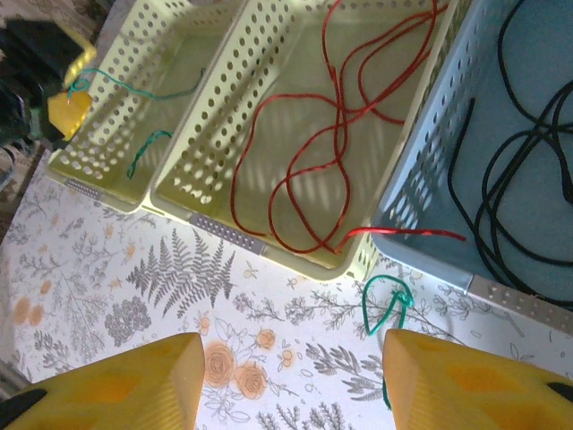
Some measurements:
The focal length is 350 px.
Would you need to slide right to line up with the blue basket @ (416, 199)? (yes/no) yes
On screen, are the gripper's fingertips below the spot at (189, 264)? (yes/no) yes
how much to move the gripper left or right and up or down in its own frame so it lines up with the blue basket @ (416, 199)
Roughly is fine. right 0.10 meters / down 0.03 meters
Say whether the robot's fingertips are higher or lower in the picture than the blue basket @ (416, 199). lower
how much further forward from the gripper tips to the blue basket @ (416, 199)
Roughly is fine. 0.17 meters
